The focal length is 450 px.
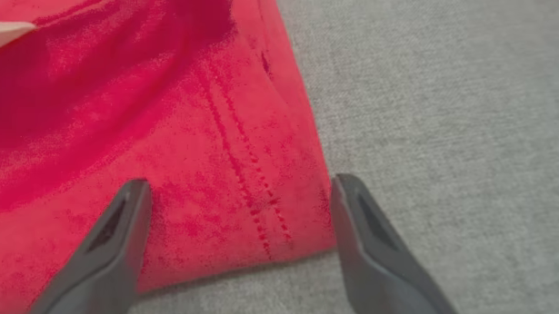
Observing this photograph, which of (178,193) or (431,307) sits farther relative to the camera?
(178,193)

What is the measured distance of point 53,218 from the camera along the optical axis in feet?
0.373

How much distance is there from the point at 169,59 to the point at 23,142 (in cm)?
5.1

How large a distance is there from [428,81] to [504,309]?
66mm

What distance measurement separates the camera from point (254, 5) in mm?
150

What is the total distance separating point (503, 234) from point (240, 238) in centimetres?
6.2

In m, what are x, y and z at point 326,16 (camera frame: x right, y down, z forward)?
(0.016, -0.049, 0.157)

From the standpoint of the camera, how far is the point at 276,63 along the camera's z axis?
0.456 feet

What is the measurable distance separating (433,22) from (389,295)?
10.6 cm

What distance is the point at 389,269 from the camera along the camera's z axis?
3.16 inches

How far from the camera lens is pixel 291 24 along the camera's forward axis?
0.155 metres

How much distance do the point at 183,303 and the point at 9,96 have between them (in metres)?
0.081

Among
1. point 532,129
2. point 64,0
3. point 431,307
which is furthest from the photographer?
point 64,0

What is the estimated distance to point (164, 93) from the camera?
0.437ft

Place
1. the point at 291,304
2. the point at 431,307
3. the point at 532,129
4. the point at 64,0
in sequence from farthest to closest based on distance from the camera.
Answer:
the point at 64,0 > the point at 532,129 > the point at 291,304 > the point at 431,307

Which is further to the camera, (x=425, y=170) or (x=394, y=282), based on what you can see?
(x=425, y=170)

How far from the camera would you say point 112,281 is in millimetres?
78

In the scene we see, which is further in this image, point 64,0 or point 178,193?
point 64,0

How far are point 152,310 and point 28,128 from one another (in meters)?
0.068

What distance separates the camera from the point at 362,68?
0.142 metres

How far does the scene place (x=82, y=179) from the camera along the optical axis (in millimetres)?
122

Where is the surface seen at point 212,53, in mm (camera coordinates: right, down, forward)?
(-21, -32, 138)

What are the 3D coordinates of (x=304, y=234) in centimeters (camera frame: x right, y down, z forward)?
(0.6, 1.9, 11.1)
